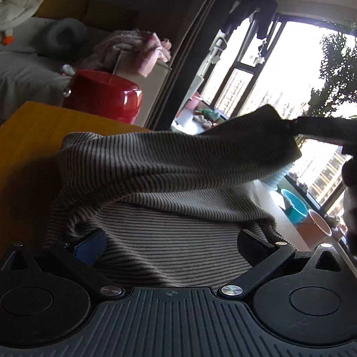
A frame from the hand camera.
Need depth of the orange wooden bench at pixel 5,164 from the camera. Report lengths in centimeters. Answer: 16.9
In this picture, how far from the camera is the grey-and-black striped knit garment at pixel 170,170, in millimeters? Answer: 180
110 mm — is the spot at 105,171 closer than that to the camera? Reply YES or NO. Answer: NO
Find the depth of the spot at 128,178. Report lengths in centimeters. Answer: 16.3
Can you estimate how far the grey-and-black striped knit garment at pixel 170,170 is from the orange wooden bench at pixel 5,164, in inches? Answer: 7.3
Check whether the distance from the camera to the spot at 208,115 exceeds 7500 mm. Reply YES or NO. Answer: NO
